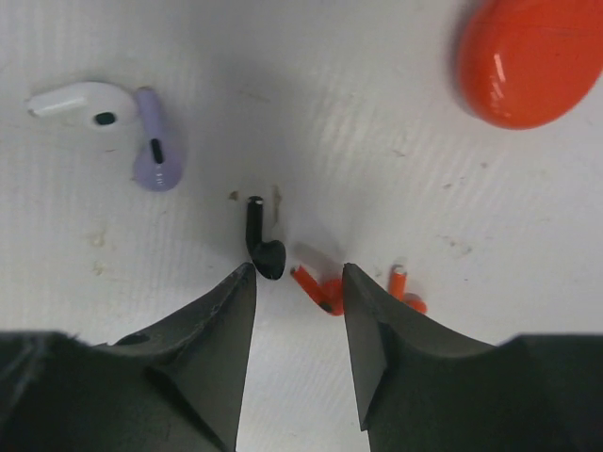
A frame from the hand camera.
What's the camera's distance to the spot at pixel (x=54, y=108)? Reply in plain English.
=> Along the camera's viewing axis, the spot at pixel (x=54, y=108) is 11.2 centimetres out.
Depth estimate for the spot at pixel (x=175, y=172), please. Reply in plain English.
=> Relative to the camera, the spot at pixel (x=175, y=172) sits at a depth of 12.1 centimetres.
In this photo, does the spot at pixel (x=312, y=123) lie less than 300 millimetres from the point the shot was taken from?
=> Yes
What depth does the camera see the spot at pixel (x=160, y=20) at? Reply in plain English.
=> The spot at pixel (x=160, y=20) has a depth from the camera of 11.0 centimetres.
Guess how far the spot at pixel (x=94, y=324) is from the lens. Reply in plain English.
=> The depth of the spot at pixel (x=94, y=324) is 15.1 centimetres.
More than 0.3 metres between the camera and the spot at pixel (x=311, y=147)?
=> No
